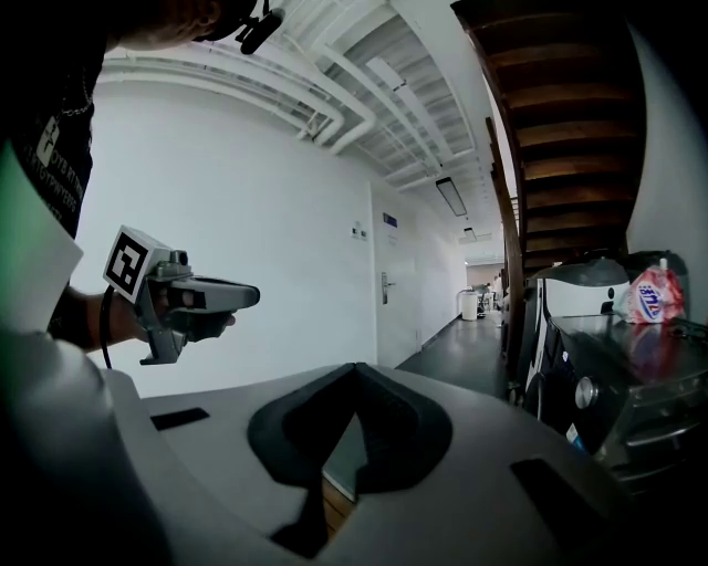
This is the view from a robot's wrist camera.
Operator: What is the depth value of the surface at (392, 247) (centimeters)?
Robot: about 190.8 cm
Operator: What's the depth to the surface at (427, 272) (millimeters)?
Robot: about 2671 mm
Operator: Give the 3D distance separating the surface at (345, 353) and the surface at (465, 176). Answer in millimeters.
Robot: about 2882 mm
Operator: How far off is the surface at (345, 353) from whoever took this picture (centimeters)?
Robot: about 132.7 cm
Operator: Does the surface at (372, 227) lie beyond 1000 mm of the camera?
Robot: yes
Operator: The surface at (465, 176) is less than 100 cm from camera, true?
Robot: no
